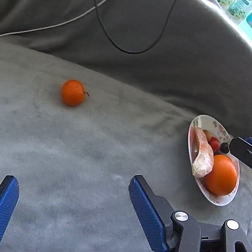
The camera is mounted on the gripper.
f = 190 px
deeper of the small mandarin at pixel (72, 93) and the grey blanket at pixel (47, 163)	The small mandarin.
viewer distance to the spot at pixel (212, 148)	13.9 inches.
the spot at pixel (87, 97) observed depth	11.0 inches.
